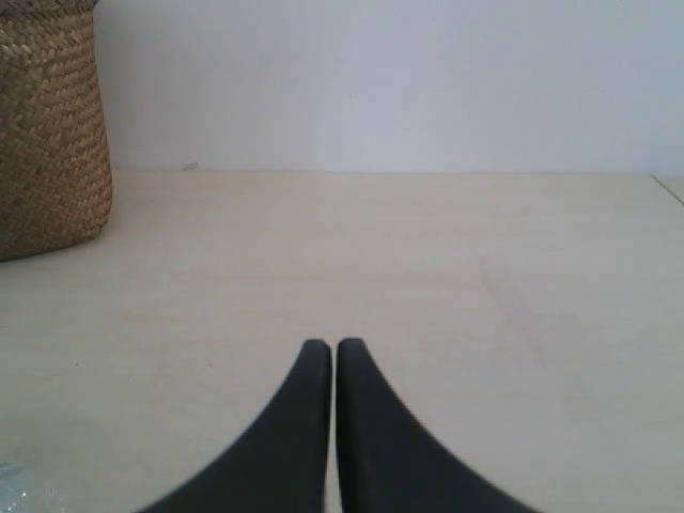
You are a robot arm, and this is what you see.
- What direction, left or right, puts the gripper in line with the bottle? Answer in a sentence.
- With respect to the fingers, the bottle is located on the left.
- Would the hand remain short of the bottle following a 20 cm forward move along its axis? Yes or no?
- no
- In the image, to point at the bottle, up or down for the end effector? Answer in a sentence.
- In the camera picture, the jaws need to travel toward the bottle by going down.
